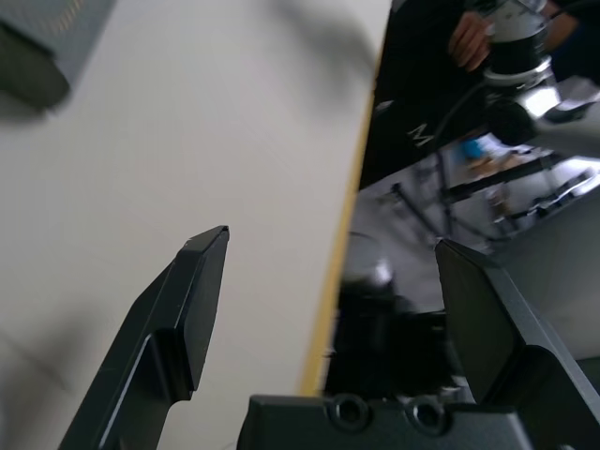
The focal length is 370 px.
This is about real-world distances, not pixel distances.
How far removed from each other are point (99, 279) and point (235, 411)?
8.6 cm

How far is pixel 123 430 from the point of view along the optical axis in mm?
64

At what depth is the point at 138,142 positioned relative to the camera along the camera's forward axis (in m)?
0.171

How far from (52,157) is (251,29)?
0.189 metres

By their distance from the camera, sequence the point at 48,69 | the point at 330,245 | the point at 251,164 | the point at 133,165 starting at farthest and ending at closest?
1. the point at 330,245
2. the point at 251,164
3. the point at 133,165
4. the point at 48,69

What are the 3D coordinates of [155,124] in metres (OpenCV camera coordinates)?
(-0.072, -0.052, 0.182)

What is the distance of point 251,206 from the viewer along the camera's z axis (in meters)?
0.219

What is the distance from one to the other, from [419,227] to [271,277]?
1.997m

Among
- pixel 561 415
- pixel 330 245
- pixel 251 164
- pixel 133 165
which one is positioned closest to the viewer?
pixel 561 415

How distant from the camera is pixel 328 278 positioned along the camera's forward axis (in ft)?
0.837

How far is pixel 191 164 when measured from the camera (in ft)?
0.633

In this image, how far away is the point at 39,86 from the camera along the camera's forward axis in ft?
0.417

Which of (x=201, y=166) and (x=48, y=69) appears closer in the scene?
(x=48, y=69)

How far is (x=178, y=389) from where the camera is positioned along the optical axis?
8.9 centimetres

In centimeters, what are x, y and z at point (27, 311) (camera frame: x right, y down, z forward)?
(-9.0, 2.7, 12.1)

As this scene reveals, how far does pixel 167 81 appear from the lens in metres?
0.196

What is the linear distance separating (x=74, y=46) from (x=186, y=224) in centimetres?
8.4

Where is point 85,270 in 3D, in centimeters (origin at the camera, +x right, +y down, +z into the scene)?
(-8.1, 1.6, 13.8)

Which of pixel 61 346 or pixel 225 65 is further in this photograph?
pixel 225 65

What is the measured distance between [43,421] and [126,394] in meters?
0.079

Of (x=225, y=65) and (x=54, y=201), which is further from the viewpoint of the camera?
(x=225, y=65)

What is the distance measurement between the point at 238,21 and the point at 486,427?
0.284m

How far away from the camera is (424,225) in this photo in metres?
2.110
